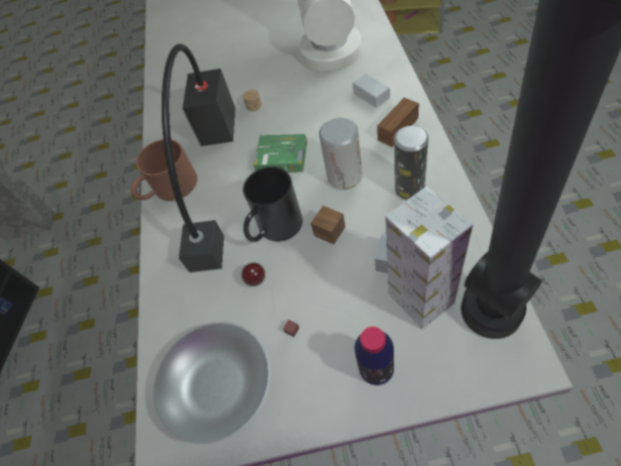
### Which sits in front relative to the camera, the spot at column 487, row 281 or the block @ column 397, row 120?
The spot at column 487, row 281

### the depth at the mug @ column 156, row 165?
93.3 cm

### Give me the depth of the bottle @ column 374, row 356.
58.9 cm

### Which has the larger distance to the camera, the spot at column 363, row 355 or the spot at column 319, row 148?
The spot at column 319, row 148

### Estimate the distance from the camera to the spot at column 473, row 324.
66.6 cm

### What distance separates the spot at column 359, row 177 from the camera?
85.2 cm

